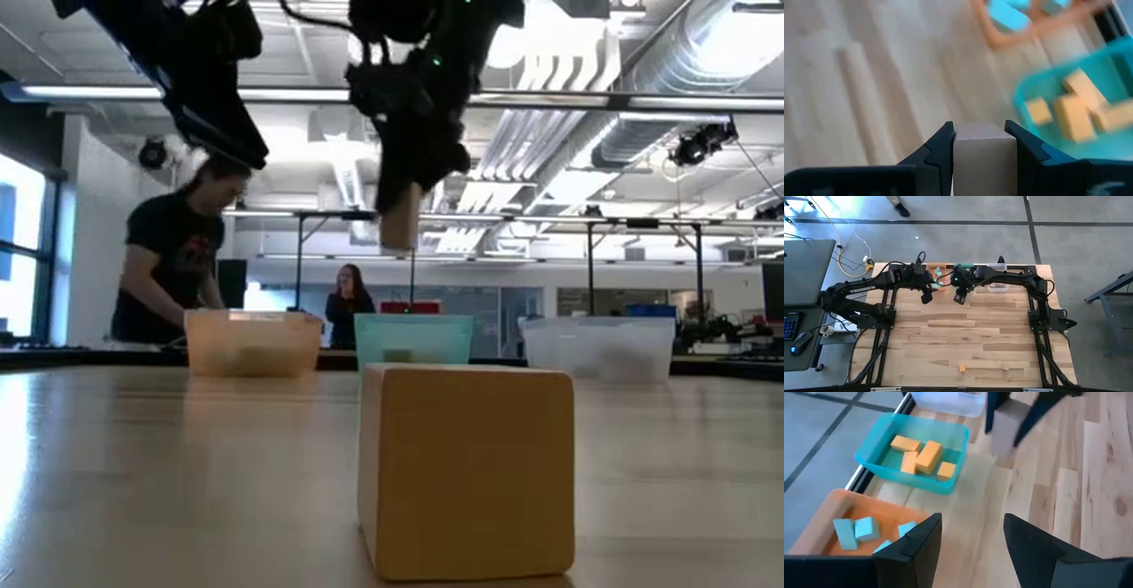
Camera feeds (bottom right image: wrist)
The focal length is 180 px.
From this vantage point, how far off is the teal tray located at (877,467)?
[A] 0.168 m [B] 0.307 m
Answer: B
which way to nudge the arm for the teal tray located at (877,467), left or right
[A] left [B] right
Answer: A
